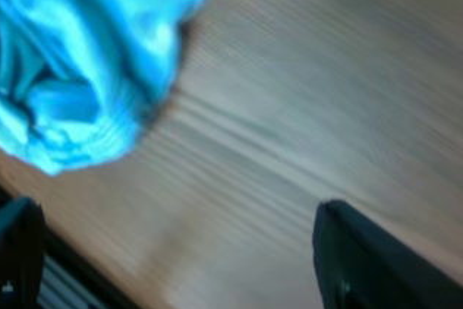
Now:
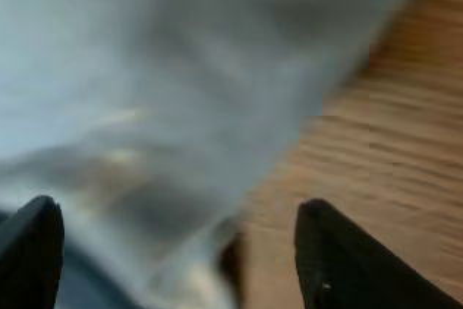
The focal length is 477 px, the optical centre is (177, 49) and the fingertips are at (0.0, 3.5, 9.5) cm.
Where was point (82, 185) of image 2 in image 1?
out of view
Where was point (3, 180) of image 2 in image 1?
out of view
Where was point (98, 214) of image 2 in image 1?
out of view
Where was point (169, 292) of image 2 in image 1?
[146, 27]
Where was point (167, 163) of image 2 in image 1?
out of view
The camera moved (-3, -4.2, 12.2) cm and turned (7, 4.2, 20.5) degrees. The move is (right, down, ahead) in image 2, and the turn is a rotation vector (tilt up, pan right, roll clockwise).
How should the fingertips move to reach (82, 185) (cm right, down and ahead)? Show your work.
Same point in image 1: out of view, so can't triangulate
Depth ≈ 15.7 cm
Right of the camera = (x - centre x) * depth / focal length = (82 - 177) * 15.7 / 477 = -3.1 cm
Down from the camera = (y - centre y) * depth / focal length = (185 - 49) * 15.7 / 477 = 4.5 cm
Offset = (right, down, depth) - fingertips = (-3.1, 4.5, 15.7) - (0.0, 3.5, 9.5) = (-3.1, 1.0, 6.2) cm
Would closing now pinch that exact spot? no
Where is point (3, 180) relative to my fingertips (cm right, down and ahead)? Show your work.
Same point in image 1: out of view, so can't triangulate
Depth ≈ 16.8 cm
Right of the camera = (x - centre x) * depth / focal length = (3 - 177) * 16.8 / 477 = -6.1 cm
Down from the camera = (y - centre y) * depth / focal length = (180 - 49) * 16.8 / 477 = 4.6 cm
Offset = (right, down, depth) - fingertips = (-6.1, 4.6, 16.8) - (0.0, 3.5, 9.5) = (-6.1, 1.1, 7.3) cm
Would closing now pinch that exact spot? no
